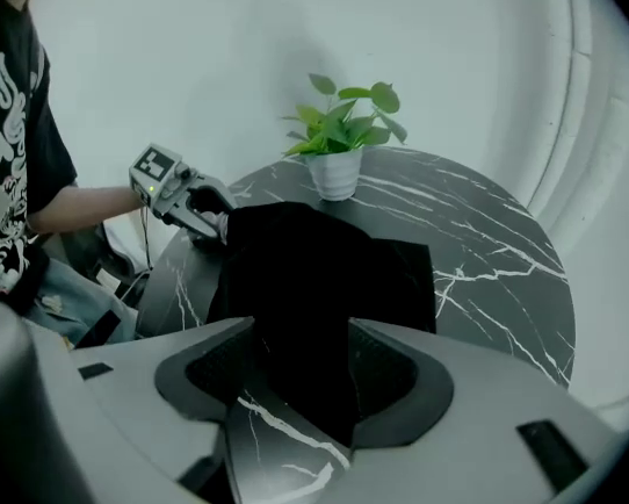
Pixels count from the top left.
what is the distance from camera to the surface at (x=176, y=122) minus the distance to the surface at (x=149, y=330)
227 millimeters.
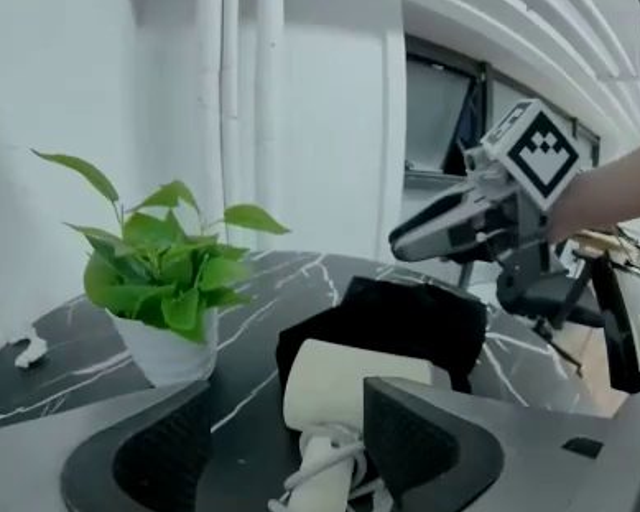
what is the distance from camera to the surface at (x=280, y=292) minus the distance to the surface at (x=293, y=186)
-529 millimeters.
